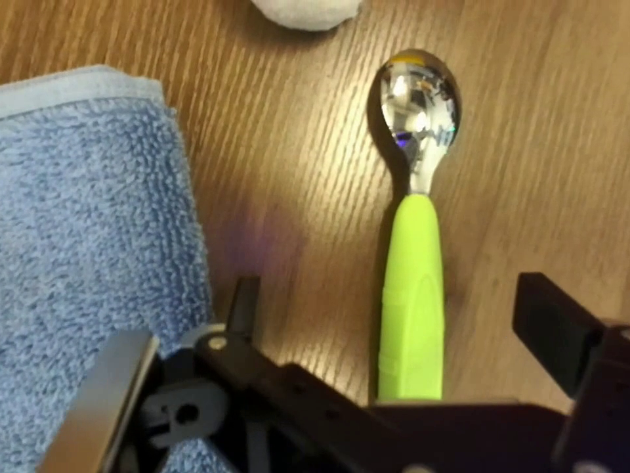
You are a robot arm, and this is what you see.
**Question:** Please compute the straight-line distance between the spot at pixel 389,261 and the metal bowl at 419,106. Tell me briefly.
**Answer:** About 0.061 meters apart.

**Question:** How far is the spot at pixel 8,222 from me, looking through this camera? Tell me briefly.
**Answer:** 0.156 meters, roughly.

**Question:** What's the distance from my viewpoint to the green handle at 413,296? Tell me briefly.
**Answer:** 0.182 meters or so.

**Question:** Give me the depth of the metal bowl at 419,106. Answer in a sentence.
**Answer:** The metal bowl at 419,106 sits about 0.186 meters away.

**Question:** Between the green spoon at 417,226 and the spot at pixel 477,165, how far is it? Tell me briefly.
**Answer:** Estimated: 0.037 meters.

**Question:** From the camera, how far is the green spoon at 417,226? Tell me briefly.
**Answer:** Approximately 0.185 meters.

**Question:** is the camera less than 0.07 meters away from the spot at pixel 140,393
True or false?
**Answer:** False

